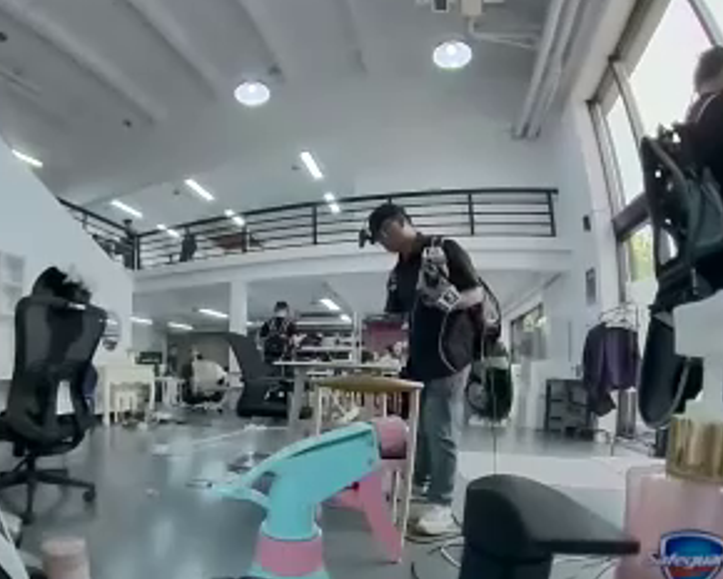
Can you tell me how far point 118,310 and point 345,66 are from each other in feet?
18.504

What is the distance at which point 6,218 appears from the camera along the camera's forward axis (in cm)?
282.3

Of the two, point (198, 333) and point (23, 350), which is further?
point (198, 333)

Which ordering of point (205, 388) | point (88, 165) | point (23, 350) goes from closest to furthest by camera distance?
point (23, 350), point (205, 388), point (88, 165)

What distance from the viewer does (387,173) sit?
6913mm

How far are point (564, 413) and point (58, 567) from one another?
5.985 metres

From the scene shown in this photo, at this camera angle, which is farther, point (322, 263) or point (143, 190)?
point (143, 190)

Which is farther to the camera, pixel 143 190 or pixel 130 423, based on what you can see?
pixel 143 190

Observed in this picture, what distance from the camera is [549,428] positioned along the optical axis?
17.018 feet

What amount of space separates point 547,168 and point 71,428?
7.399 m

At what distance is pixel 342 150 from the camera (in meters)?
7.136

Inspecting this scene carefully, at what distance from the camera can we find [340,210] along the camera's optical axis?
6897mm

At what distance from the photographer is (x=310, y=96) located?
7030 millimetres

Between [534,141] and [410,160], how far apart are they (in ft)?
7.116

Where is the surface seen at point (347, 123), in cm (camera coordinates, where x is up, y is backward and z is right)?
(303.3, -707.9, -14.7)

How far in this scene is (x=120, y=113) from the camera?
21.261ft

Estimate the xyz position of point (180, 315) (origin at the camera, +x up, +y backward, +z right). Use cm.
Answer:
(-41.9, -718.0, -366.8)

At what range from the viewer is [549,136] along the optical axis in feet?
21.702

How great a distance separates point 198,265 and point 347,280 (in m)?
2.748

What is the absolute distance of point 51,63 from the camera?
4903 mm

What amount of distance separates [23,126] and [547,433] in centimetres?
1060.9

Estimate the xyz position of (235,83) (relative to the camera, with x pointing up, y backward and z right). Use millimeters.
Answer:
(3989, -6791, -2108)

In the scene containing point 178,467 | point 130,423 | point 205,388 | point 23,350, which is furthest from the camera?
point 205,388
